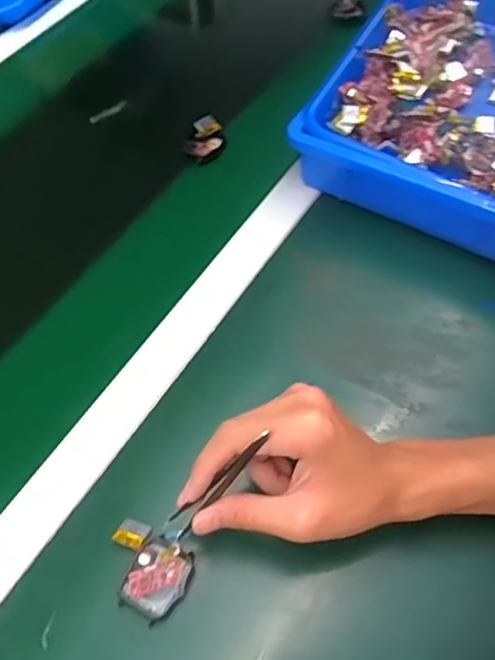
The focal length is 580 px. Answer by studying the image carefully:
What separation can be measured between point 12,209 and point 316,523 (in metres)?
1.22

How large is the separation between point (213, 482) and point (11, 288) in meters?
1.24

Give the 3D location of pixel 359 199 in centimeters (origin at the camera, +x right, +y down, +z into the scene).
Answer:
(10.1, -11.8, 52.6)

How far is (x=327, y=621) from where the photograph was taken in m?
0.38

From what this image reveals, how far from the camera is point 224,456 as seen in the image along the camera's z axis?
0.32m

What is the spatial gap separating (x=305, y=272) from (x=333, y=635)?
0.28 m

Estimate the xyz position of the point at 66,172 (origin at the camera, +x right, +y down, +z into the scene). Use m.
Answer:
(-0.418, -0.364, 1.334)

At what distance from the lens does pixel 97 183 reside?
4.506ft

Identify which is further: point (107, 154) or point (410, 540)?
point (107, 154)

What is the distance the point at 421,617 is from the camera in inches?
14.87

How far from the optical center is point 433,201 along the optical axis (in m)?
0.48

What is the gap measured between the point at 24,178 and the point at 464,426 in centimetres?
118.1

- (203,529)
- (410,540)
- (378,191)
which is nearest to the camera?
(203,529)

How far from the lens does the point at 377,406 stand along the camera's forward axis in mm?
433

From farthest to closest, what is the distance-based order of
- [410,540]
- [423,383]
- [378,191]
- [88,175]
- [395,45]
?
[88,175]
[395,45]
[378,191]
[423,383]
[410,540]

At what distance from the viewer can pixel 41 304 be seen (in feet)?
4.81

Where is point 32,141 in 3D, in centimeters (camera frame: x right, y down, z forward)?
(-47.5, -41.6, 127.5)

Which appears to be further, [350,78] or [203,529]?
[350,78]

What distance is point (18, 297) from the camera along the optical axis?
4.691 ft

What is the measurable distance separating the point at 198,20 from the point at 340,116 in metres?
2.25

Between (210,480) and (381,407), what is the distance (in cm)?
16.3

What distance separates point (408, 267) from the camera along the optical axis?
0.52 metres

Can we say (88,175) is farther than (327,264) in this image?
Yes
